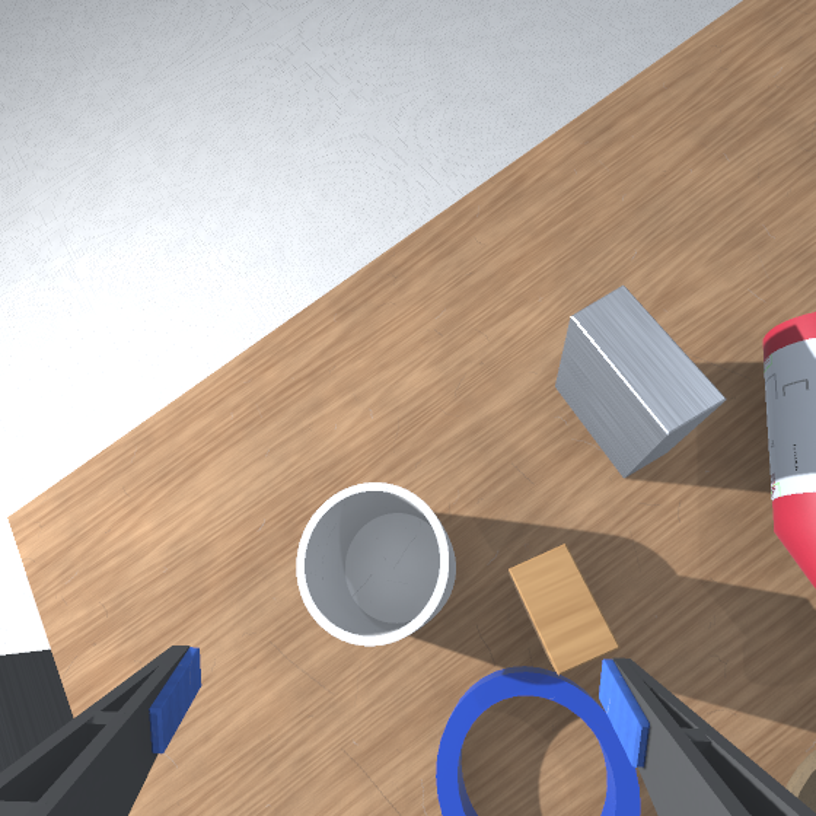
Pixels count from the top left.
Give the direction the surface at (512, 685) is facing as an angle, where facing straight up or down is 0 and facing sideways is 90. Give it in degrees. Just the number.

0

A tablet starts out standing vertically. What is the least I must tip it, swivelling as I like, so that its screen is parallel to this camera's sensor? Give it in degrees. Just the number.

68

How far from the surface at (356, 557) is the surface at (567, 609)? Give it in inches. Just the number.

5

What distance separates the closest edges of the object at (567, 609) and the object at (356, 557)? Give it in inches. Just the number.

1

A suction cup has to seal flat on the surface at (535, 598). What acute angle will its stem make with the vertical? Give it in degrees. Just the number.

0

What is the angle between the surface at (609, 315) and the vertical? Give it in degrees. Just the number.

90

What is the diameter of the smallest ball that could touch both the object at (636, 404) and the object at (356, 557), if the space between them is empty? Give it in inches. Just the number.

4

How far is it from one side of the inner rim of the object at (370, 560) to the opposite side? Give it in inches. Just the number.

3

